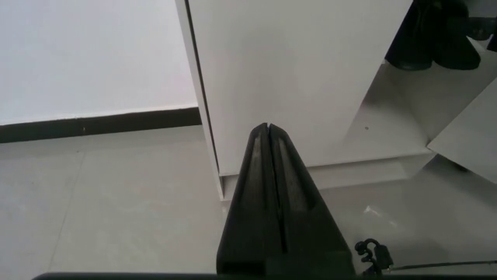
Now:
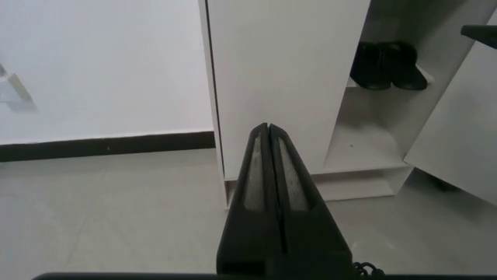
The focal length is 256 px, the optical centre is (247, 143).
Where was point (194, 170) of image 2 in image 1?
[184, 153]
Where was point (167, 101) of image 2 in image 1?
[146, 74]
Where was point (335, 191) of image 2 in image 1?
[346, 177]
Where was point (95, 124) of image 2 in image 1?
[63, 103]
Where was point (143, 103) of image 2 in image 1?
[117, 77]
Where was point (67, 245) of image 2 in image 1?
[45, 245]
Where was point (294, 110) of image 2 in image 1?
[305, 96]
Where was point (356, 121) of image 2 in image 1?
[372, 97]
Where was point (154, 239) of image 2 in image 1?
[142, 237]
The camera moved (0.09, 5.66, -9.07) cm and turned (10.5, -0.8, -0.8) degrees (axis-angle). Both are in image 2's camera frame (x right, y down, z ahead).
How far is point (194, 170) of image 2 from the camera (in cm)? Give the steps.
In image 1: (184, 153)
Lens distortion: small
Without the rotation = (184, 153) rotated by (-10.5, 0.8, 0.8) degrees = (186, 200)
Disparity in y = 200 − 170 = 30 px
Pixels from centre = 200 − 143 = 57 px
Depth = (focal length × move down − pixels from centre × move ahead) / disparity = (256 × 5.66 − 57 × (-9.07)) / 30 = (1448.96 − (-516.99)) / 30 = 1965.95 / 30 = 65.5 cm
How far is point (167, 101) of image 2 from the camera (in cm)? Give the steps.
In image 1: (146, 74)
Lens distortion: small
Without the rotation = (146, 74) rotated by (-10.5, 0.8, 0.8) degrees = (154, 121)
Disparity in y = 121 − 101 = 20 px
Pixels from centre = 121 − 143 = -22 px
Depth = (focal length × move down − pixels from centre × move ahead) / disparity = (256 × 5.66 − (-22) × (-9.07)) / 20 = (1448.96 − 199.54) / 20 = 1249.42 / 20 = 62.5 cm
